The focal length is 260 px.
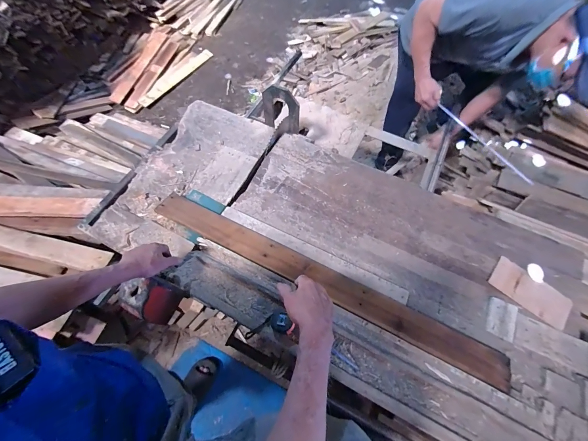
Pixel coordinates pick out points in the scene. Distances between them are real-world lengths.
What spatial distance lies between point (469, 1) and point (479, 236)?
0.759 meters

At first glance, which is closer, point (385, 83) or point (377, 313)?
point (377, 313)

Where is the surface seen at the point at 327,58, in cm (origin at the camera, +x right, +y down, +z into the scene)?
(30.6, -149.0, 238.3)

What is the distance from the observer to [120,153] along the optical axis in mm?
1646

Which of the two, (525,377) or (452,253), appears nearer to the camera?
(525,377)

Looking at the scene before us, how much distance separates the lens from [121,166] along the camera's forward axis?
161.5 cm

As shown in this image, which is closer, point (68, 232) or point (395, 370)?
point (395, 370)

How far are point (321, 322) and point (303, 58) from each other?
2.535 meters

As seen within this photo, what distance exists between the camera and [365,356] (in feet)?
2.176

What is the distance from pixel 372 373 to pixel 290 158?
2.421ft

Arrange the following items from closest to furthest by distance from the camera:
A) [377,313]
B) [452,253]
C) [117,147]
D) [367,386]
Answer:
1. [367,386]
2. [377,313]
3. [452,253]
4. [117,147]

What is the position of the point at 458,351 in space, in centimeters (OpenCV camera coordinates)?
(43.2, 34.2, 68.0)

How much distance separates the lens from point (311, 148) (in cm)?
101.6

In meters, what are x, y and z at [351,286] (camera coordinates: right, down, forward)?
(0.169, 0.191, 0.758)

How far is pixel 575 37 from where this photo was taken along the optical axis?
755 mm

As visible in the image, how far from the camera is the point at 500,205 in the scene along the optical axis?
115.0 cm

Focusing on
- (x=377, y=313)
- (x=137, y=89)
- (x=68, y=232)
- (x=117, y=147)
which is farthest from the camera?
(x=137, y=89)

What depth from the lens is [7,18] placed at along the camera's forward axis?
4.978 feet

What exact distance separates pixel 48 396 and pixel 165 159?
904 mm

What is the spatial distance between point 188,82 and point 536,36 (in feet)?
7.384

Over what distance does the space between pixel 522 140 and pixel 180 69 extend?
2.514 metres

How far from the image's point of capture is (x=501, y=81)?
1.146 m

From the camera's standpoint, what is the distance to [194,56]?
2362 mm
